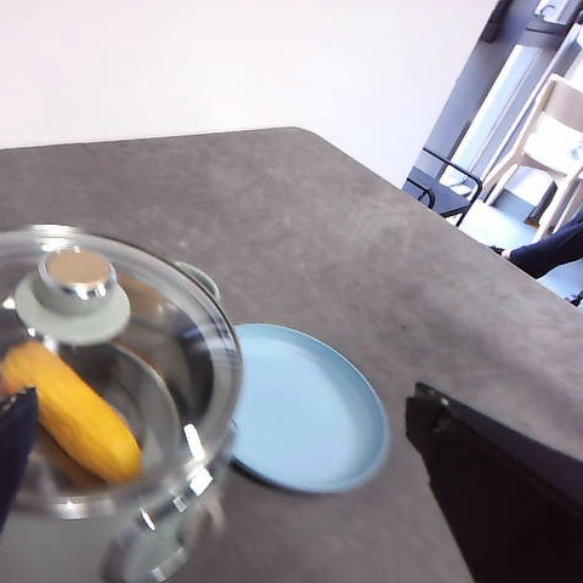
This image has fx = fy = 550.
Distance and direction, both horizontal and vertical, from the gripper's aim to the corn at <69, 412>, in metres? Jog 0.108 meters to the left and 0.141 meters down.
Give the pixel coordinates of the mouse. The camera can't see the mouse from here.
